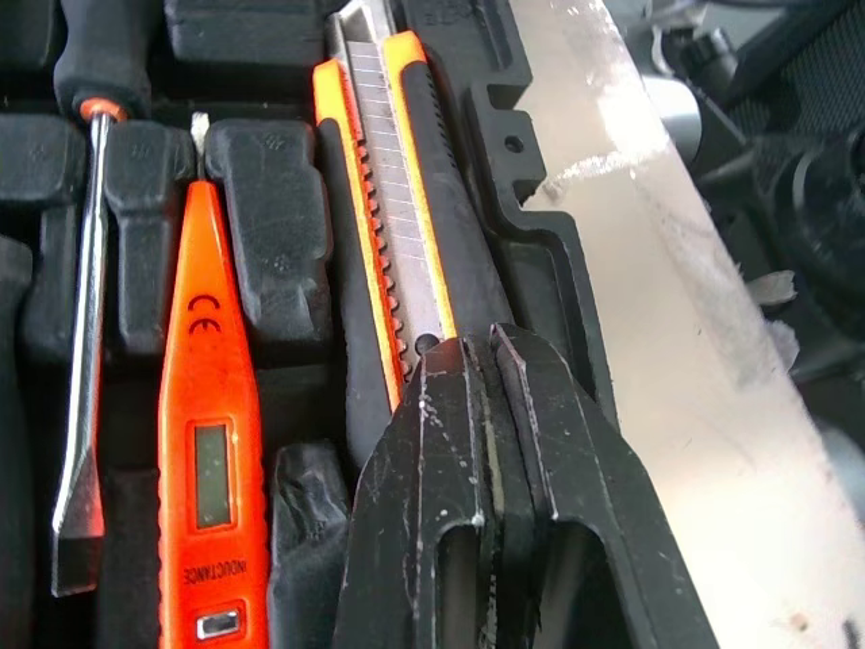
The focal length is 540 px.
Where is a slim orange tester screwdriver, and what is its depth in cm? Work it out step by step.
Location: (211, 479)
Opposite edges: (158, 414), (258, 414)
Span in the image = 258 − 158 = 100 px
Actual span ≈ 1.6 cm
Distance = focal length × actual span ÷ span in the image = 540 × 1.6 ÷ 100 = 8.6 cm
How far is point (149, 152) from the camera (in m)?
0.10
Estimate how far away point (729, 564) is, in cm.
12.6
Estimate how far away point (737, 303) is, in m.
0.15
